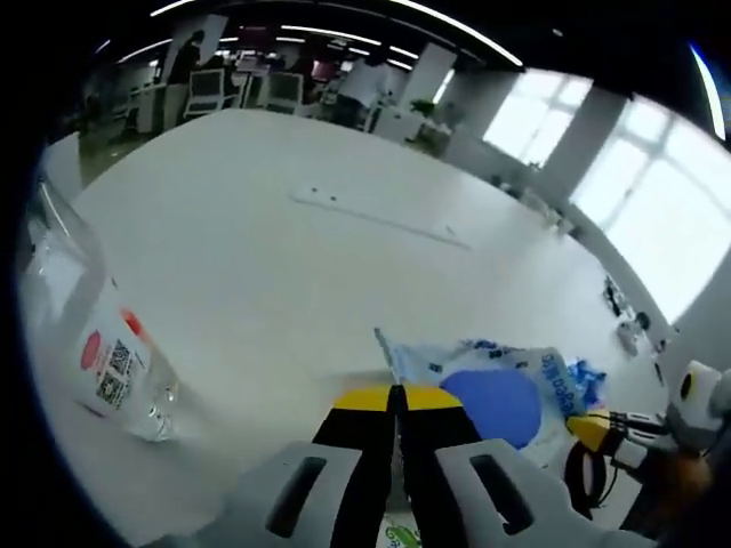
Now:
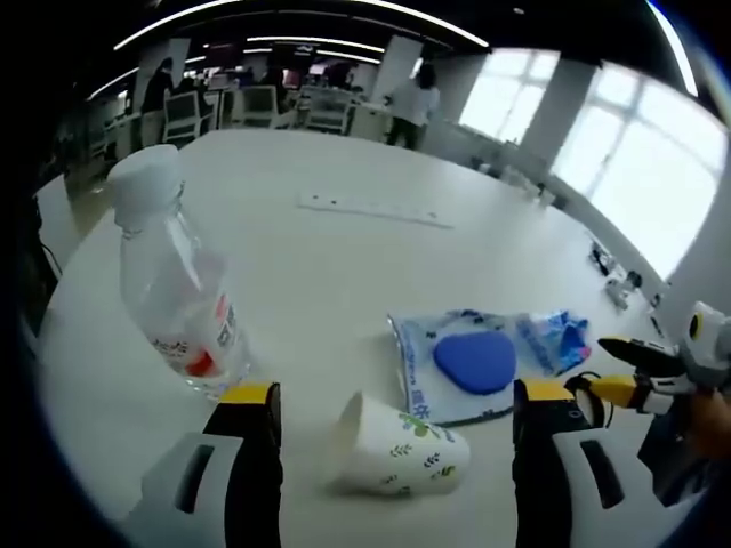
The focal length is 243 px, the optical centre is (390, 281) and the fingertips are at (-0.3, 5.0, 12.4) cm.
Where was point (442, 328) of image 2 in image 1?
[451, 361]
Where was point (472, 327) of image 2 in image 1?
[487, 362]
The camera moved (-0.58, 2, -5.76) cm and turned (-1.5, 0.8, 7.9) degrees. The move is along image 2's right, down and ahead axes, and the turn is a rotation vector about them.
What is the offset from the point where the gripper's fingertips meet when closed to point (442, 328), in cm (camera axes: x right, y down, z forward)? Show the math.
In image 1: (451, 361)
Lens distortion: too large to triangulate
Estimated depth ≈ 25.9 cm
Right of the camera ≈ 5.8 cm
Down from the camera ≈ 5.1 cm
Offset = (right, down, depth) − fingertips = (5.8, 5.1, 25.9) − (-0.3, 5.0, 12.4) = (6.1, 0.1, 13.5) cm
Would closing now pinch that exact spot? no
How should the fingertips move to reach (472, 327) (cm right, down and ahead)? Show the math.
In image 1: (487, 362)
Lens distortion: too large to triangulate
Estimated depth ≈ 27.4 cm
Right of the camera ≈ 9.8 cm
Down from the camera ≈ 5.4 cm
Offset = (right, down, depth) − fingertips = (9.8, 5.4, 27.4) − (-0.3, 5.0, 12.4) = (10.1, 0.4, 15.0) cm
Would closing now pinch that exact spot? no
